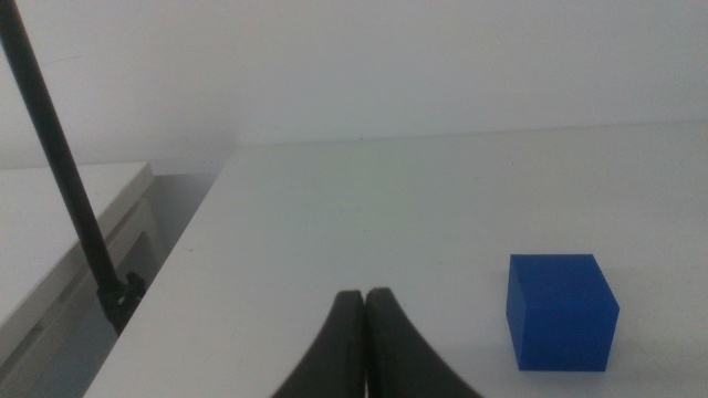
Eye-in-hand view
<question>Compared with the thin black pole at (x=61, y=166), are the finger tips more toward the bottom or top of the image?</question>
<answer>bottom</answer>
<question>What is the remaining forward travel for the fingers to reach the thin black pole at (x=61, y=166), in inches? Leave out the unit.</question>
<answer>11.3</answer>
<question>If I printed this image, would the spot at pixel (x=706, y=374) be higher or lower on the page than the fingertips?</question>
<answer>lower</answer>
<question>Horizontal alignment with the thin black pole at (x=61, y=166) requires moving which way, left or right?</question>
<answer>left</answer>
